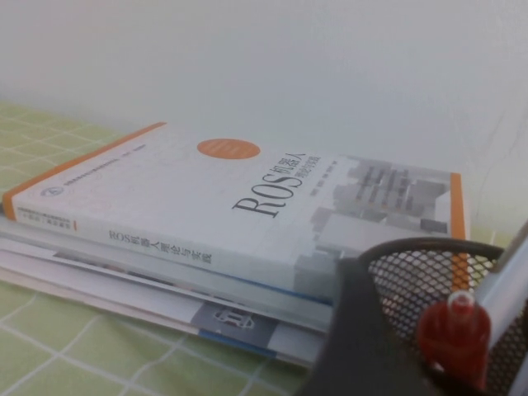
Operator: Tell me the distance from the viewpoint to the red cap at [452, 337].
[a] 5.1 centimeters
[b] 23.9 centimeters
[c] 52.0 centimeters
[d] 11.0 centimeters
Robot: d
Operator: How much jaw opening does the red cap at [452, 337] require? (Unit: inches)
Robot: 0.6 inches
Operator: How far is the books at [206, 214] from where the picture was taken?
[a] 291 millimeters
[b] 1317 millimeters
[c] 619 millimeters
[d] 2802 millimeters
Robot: a
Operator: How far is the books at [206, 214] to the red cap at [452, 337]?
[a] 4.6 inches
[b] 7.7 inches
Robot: b
